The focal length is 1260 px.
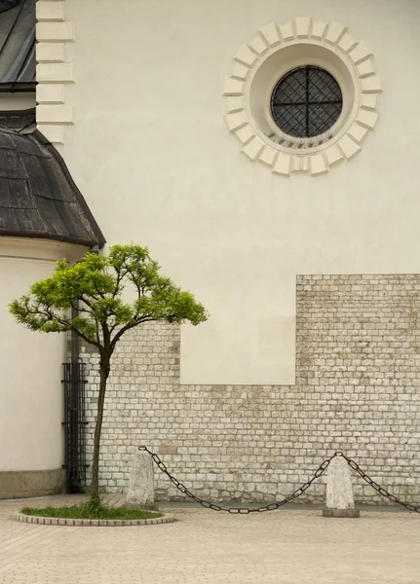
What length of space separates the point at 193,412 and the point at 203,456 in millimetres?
774

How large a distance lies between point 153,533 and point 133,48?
31.2 ft

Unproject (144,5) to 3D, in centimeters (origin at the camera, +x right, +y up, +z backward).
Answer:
(-115, 506, -2225)

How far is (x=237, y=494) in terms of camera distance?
2117 centimetres

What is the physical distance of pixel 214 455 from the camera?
21.3m

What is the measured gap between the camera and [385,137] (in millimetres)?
21359

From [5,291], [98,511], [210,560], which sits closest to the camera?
[210,560]

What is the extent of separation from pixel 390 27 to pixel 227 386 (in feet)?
22.0

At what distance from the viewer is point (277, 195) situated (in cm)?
2169

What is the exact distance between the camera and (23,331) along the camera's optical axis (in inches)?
829

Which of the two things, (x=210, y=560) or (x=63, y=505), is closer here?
(x=210, y=560)

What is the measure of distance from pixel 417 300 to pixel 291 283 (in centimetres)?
213

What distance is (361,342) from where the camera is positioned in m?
21.2

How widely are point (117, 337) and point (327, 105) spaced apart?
21.2 ft

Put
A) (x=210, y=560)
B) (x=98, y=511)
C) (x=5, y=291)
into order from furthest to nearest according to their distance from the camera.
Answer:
(x=5, y=291)
(x=98, y=511)
(x=210, y=560)

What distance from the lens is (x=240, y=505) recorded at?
2089cm

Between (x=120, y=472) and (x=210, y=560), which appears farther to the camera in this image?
(x=120, y=472)

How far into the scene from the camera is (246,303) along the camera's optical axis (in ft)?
70.7

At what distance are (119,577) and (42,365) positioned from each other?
929 cm

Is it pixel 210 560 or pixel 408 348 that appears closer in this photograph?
pixel 210 560

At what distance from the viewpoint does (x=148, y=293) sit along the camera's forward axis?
835 inches

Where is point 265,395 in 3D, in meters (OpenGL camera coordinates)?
(0.94, -1.76, -21.33)

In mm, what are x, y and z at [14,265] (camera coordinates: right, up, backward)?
(-3261, 446, -21000)
